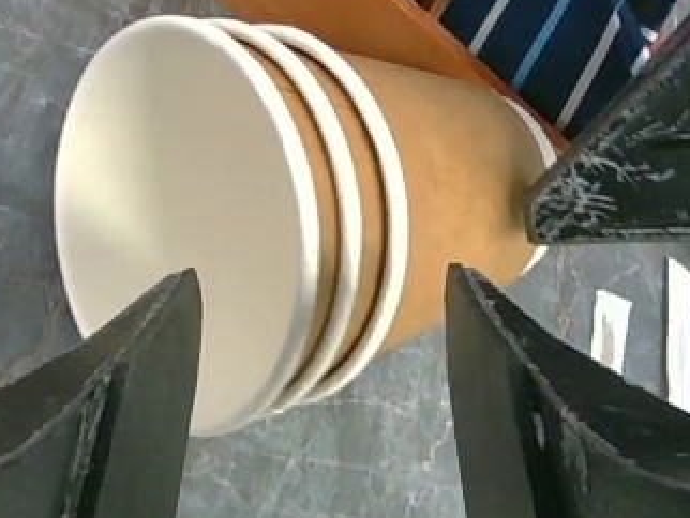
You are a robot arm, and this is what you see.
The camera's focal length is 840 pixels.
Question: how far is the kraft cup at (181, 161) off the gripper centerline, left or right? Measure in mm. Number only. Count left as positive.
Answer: +30

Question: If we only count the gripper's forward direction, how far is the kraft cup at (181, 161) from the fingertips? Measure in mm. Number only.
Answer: 36

